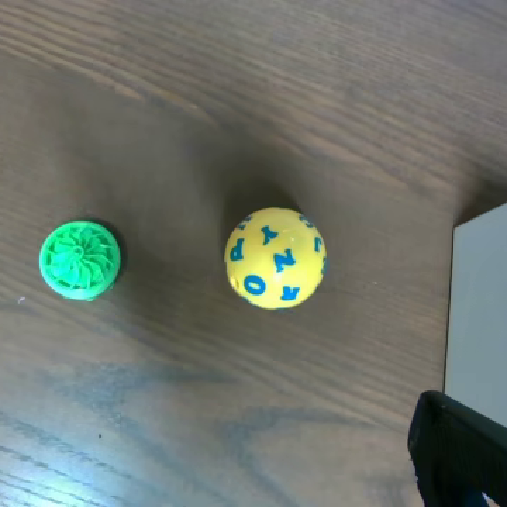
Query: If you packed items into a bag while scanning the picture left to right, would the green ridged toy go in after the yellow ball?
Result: no
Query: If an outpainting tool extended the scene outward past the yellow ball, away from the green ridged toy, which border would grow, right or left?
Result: right
